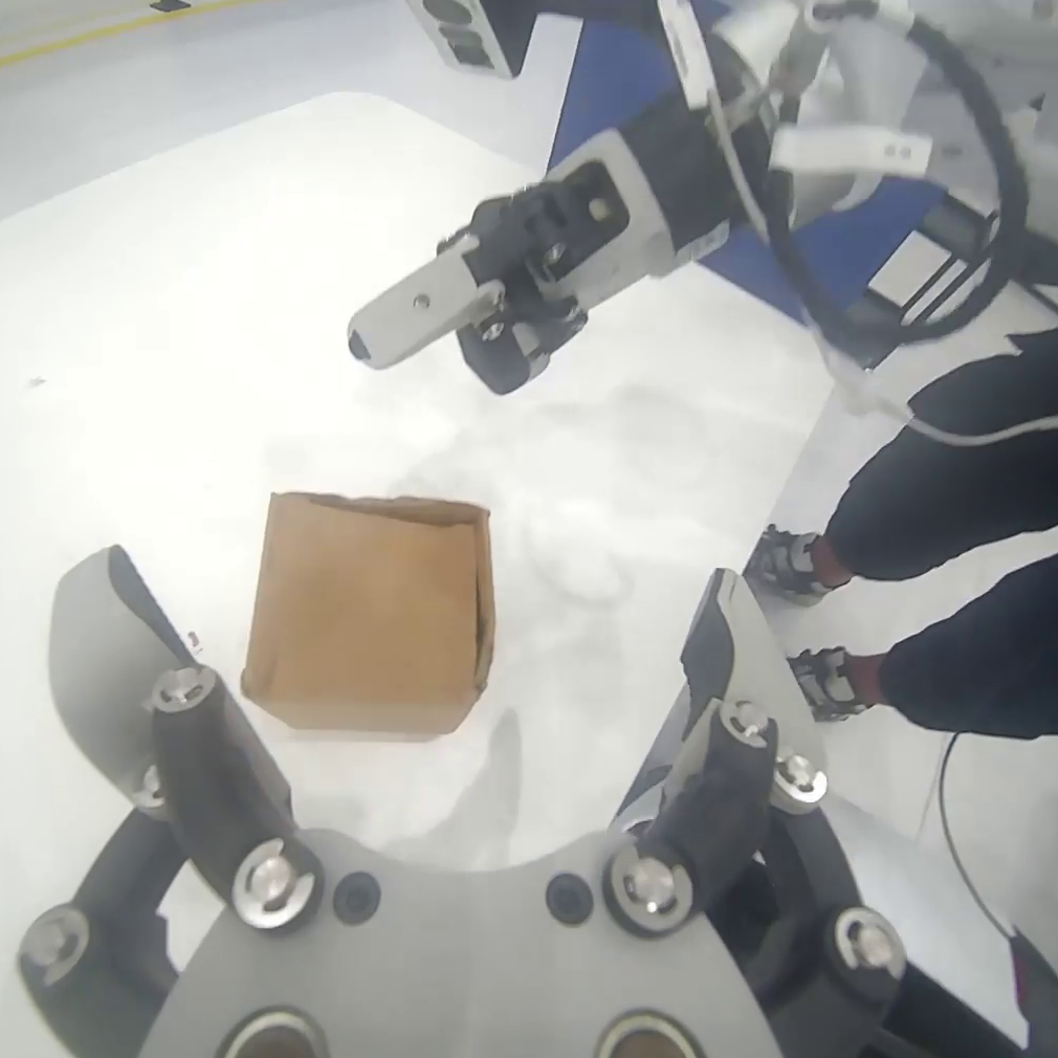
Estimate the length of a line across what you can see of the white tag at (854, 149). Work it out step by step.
True size ≈ 3.8 cm
Opposite edges: (772, 147), (932, 152)
Size in pixels = √((932 - 772)² + (152 - 147)²) = 160 px
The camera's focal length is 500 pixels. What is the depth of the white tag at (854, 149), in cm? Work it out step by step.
Depth = focal length · true size / size in pixels = 500 · 3.8 / 160 = 11.9 cm
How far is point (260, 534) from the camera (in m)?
0.28
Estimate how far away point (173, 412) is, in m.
0.30
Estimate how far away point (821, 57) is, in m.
0.12
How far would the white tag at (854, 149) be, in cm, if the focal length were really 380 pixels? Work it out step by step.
Depth = focal length · true size / size in pixels = 380 · 3.8 / 160 = 9.0 cm
